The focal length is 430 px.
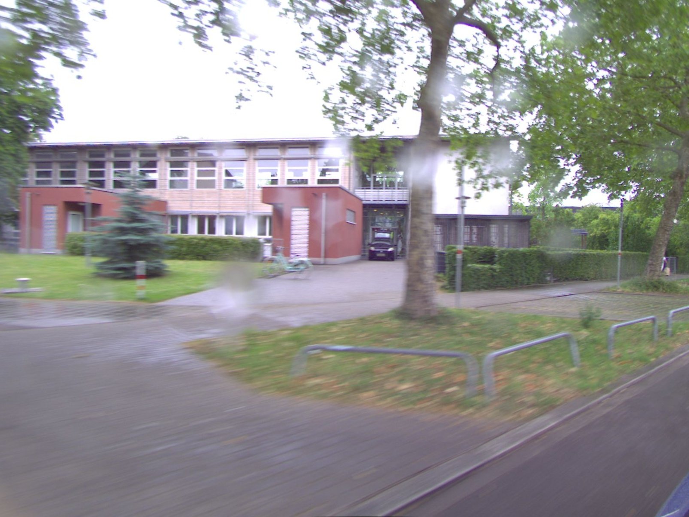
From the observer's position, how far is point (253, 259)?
76.5ft

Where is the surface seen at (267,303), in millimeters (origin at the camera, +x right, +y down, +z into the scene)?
(-1901, 1054, 10688)

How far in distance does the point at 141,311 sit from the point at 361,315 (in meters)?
4.53

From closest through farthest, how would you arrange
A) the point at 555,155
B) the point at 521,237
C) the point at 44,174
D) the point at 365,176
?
the point at 555,155 < the point at 521,237 < the point at 365,176 < the point at 44,174

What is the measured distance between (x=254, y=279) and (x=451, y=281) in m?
6.86

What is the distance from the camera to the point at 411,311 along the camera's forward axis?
800 centimetres

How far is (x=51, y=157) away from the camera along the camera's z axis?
117 ft

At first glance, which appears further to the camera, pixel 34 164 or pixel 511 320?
pixel 34 164

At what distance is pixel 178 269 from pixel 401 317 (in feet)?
37.8

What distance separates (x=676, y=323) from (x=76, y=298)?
13396 mm

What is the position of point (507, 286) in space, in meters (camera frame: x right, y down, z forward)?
(6.39, 1.06, 16.38)

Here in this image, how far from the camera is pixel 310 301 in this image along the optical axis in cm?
1113

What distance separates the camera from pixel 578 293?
1489 cm

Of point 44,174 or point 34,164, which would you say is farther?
point 44,174

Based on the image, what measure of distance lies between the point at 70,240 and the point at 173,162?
12728 millimetres

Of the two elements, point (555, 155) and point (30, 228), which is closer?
point (555, 155)

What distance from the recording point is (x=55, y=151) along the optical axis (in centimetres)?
3554

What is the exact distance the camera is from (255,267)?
735 inches

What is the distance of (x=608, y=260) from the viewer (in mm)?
22334

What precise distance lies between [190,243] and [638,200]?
104ft

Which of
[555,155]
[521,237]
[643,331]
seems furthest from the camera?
[521,237]

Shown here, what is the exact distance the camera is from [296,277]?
16041mm

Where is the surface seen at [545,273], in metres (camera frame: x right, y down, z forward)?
(8.81, 0.63, 18.25)
